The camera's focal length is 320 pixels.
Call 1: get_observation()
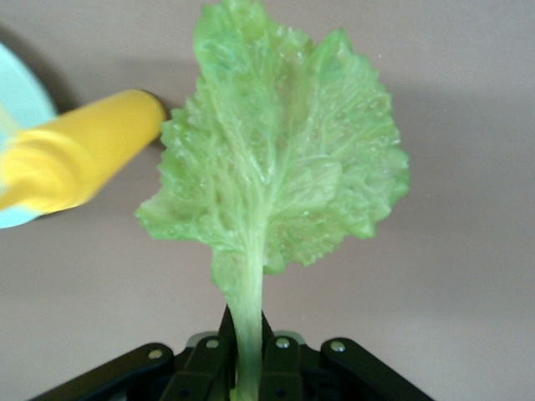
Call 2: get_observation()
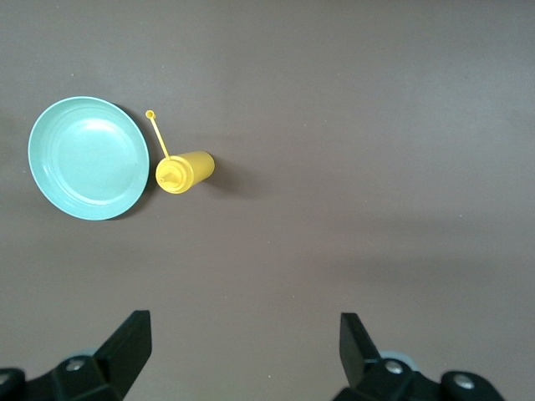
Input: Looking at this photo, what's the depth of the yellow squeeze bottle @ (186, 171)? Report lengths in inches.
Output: Approx. 15.7 inches
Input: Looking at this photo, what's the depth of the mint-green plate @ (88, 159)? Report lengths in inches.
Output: Approx. 21.0 inches
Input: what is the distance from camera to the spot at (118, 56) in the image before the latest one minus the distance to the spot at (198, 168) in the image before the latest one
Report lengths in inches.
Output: Approx. 5.3 inches
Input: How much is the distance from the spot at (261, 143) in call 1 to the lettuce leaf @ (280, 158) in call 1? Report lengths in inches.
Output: Approx. 0.4 inches
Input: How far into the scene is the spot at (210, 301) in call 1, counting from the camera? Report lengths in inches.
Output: Approx. 15.8 inches
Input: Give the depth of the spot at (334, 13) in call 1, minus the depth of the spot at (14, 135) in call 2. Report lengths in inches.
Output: -11.0 inches
